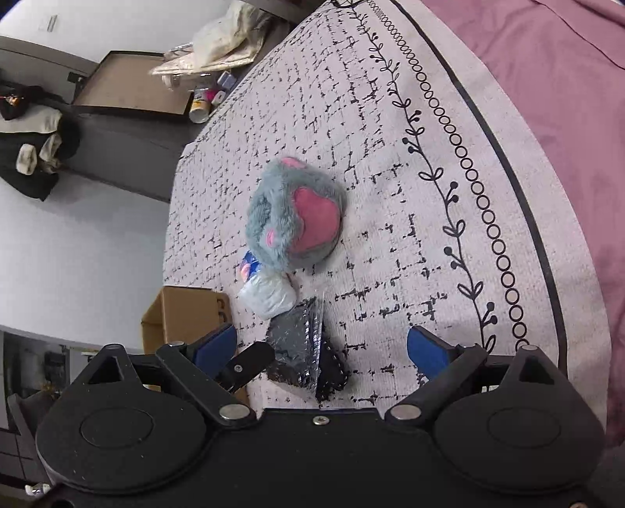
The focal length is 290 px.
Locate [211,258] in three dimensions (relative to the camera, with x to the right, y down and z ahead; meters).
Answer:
(-0.166, 0.000, 0.423)

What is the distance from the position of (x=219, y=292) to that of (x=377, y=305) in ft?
0.841

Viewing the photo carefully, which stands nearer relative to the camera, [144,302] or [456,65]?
[456,65]

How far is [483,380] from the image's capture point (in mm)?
77

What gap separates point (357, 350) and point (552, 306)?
14.4cm

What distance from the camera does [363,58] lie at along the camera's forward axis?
27.0 cm

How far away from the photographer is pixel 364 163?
0.755 feet

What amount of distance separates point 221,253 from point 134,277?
4.018 feet

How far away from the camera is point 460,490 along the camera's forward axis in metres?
0.032

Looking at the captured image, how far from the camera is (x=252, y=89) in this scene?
447 mm

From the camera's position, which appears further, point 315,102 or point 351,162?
point 315,102

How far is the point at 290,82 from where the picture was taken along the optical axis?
364 millimetres

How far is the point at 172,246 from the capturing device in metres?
0.565

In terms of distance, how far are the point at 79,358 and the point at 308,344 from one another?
266.1 centimetres

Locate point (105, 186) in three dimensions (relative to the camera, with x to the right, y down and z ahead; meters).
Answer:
(-1.214, -0.403, 1.281)

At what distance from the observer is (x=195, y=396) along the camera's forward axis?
2.37 inches

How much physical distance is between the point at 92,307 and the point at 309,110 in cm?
139.0

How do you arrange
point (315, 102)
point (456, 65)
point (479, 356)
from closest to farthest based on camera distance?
point (479, 356) → point (456, 65) → point (315, 102)

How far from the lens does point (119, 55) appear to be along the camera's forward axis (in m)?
0.668

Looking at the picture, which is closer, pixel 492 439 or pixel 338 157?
pixel 492 439

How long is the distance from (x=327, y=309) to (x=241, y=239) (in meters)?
0.180

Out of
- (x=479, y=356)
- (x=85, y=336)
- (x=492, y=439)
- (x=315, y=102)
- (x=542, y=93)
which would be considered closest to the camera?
(x=492, y=439)

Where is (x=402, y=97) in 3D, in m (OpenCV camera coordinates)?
(0.071, -0.140, 0.219)
